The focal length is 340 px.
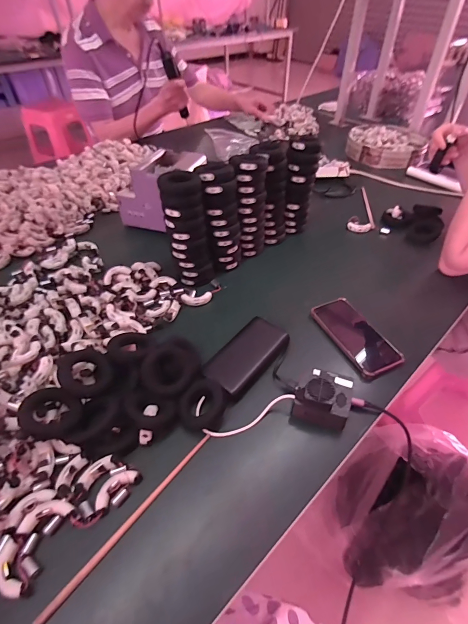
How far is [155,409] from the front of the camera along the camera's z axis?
469 millimetres

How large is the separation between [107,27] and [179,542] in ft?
5.011

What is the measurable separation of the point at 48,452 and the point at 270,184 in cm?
60.7

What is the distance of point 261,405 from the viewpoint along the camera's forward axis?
1.664ft

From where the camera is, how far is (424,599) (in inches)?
32.98

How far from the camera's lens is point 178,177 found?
580 millimetres

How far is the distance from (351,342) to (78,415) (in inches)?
17.01

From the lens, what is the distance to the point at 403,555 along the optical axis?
82.4 cm

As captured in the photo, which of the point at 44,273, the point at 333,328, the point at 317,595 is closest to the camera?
the point at 333,328

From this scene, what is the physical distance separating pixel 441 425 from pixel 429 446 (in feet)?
1.838

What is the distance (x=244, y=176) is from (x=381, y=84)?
117.5 cm

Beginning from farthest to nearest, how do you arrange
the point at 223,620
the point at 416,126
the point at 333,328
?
1. the point at 416,126
2. the point at 333,328
3. the point at 223,620

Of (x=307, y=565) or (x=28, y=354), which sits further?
(x=307, y=565)

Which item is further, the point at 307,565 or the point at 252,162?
the point at 307,565

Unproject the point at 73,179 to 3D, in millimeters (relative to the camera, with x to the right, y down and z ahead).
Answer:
(-426, -348, 932)

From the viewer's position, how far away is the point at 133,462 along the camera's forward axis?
1.412 ft

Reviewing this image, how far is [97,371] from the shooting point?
0.508 meters

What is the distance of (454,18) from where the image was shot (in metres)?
0.995

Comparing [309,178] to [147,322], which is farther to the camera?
[309,178]

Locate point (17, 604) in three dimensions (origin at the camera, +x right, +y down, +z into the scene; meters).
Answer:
(-0.214, 0.290, 0.328)

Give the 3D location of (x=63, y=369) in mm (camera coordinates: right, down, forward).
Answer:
(-233, 79, 468)

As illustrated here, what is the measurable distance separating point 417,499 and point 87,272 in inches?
40.84

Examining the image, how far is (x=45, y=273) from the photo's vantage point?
2.381 ft
